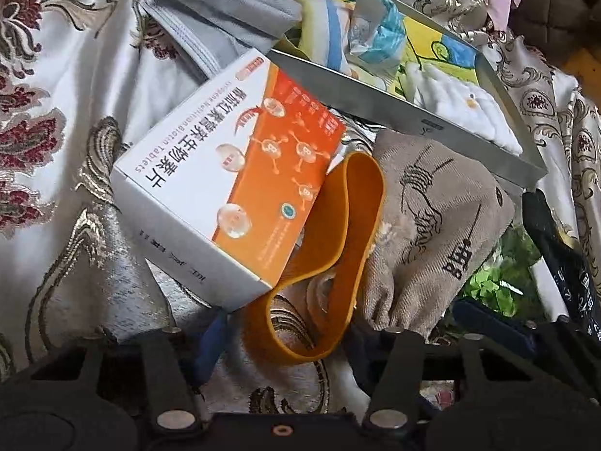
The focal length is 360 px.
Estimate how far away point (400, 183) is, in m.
0.192
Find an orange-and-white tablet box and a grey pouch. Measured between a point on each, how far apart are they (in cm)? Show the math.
Orange-and-white tablet box: pixel (231, 185), depth ~ 14.5 cm
Grey pouch: pixel (226, 15), depth ~ 19.7 cm
Difference across the image ~ 11.7 cm
Depth difference = 19.7 - 14.5 = 5.2 cm
Total distance = sqrt(difference across the image**2 + depth difference**2) = sqrt(11.7**2 + 5.2**2) = 12.8 cm
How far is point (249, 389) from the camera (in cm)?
14.4
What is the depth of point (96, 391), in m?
0.066
